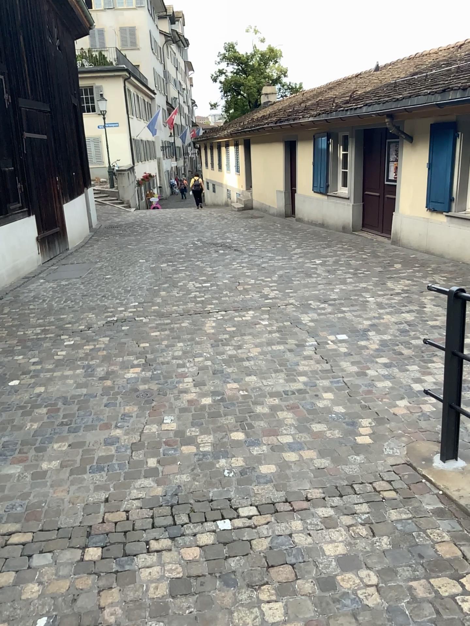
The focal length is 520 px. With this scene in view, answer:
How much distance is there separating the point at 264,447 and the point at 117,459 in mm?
865

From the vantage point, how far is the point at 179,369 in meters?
4.32

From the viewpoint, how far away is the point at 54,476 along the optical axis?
113 inches

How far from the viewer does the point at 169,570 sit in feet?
7.12

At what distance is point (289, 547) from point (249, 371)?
6.65 feet

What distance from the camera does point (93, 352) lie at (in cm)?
476

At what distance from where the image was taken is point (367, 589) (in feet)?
6.61

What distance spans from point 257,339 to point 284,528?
2.61 metres

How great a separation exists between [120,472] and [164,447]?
1.09ft

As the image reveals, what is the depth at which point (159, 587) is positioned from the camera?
208 cm

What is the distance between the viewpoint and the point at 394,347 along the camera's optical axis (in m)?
4.57

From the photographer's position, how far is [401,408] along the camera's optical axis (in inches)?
139

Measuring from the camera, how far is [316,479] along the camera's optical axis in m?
2.80

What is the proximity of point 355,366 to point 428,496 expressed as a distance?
66.3 inches

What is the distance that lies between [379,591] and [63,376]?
3004 millimetres

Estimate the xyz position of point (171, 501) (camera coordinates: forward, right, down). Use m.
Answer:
(2.63, -0.32, 0.99)

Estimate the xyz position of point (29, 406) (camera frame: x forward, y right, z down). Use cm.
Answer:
(375, -147, 72)

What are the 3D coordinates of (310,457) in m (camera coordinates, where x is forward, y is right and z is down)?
(3.01, 0.44, 0.87)
